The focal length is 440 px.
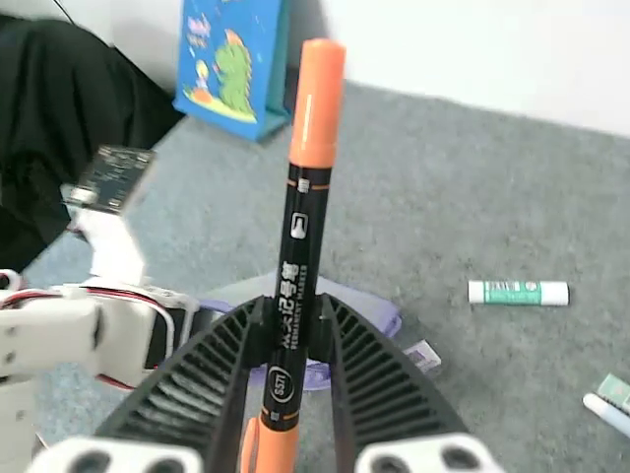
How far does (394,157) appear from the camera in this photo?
0.59 meters

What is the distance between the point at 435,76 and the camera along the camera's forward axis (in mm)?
558

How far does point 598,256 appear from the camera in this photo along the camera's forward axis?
41.7 cm

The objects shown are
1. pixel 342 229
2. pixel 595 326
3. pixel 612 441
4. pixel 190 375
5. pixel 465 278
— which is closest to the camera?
pixel 190 375

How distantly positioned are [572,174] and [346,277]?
270mm

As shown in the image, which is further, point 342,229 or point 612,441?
point 342,229

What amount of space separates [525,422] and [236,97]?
55.4cm

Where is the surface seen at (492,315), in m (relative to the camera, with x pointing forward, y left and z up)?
(0.413, -0.156, -0.073)

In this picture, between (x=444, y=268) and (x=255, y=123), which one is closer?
(x=444, y=268)

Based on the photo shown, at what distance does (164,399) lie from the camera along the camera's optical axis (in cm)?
8.8

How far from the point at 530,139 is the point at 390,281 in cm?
25.1

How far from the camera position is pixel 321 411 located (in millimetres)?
403

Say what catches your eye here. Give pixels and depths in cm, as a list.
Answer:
- white-green pen (605,409): 33.8 cm
- blue bag (230,59): 65.1 cm
- glue stick (519,291): 41.2 cm
- marker (301,227): 12.4 cm

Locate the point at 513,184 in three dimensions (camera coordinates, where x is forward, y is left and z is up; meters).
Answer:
(0.501, -0.212, 0.059)

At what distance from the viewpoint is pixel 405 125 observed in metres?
0.62

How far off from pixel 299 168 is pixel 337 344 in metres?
0.05

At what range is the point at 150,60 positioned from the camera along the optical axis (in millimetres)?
997

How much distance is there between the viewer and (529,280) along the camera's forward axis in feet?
1.39
